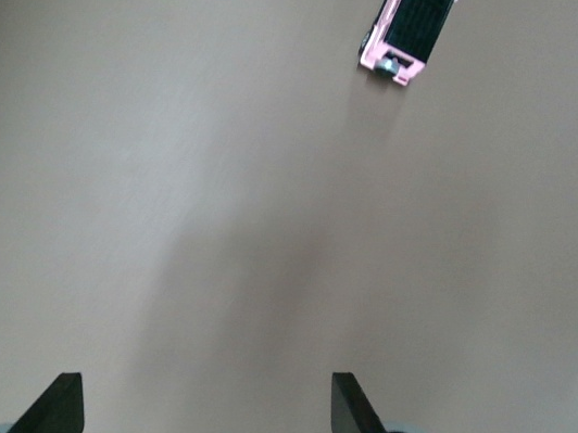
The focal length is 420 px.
Is the pink jeep toy still farther away than 20 in along the line the tool tip is pointing? Format: JSON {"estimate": false}
How far should the hand move laterally to line up with the pink jeep toy in inches? Format: JSON Use signs: + is left. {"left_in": -5.6}
Up-down offset from the TCP line to the pink jeep toy, per the wrist camera in inches? Format: JSON Count up as positive. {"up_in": 7.4}
